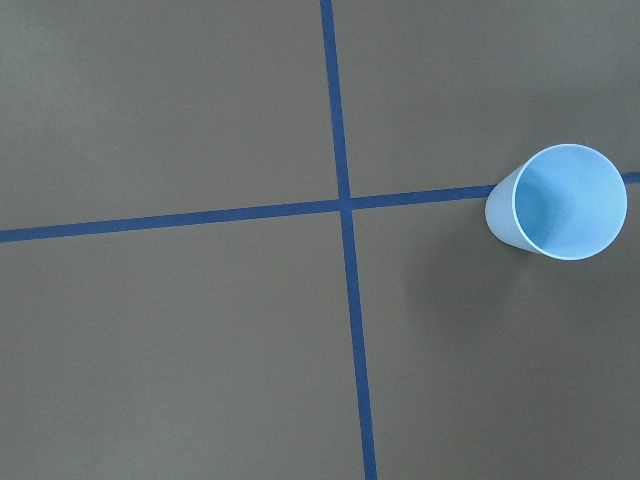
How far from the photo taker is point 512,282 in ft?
1.29

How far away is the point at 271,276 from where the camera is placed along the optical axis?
1.296 ft

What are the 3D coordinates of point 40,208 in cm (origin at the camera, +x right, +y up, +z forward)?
(-24.0, 2.9, 39.8)

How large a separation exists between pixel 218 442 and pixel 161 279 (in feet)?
0.48

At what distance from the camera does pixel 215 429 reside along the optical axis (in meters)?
0.39

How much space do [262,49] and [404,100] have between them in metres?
0.13

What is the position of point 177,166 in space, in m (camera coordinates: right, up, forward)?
(-0.122, 0.065, 0.398)

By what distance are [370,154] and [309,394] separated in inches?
8.28

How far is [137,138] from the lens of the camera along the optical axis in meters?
0.40

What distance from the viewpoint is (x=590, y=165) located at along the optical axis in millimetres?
320

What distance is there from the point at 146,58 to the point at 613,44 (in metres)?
0.40

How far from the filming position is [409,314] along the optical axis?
39.4cm

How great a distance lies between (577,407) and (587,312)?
8.1 cm

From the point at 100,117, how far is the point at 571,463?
0.50m

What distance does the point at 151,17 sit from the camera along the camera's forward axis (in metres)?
0.40

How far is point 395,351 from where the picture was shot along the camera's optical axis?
0.39 m

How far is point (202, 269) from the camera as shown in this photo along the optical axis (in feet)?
1.30

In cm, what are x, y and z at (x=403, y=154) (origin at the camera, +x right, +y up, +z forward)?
(7.1, 7.4, 39.6)
